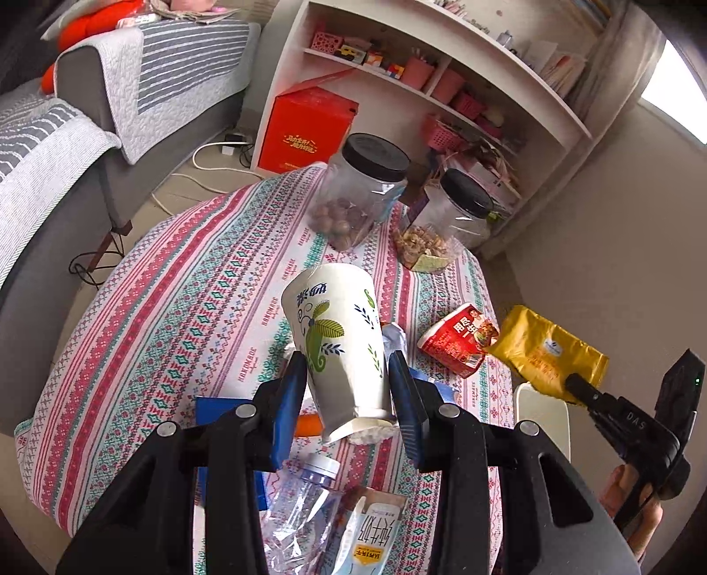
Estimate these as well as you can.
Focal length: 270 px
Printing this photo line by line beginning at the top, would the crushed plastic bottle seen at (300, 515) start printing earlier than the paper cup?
No
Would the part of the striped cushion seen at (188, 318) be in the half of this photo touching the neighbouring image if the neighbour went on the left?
Yes
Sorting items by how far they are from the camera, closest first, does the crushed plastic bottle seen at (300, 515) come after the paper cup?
Yes
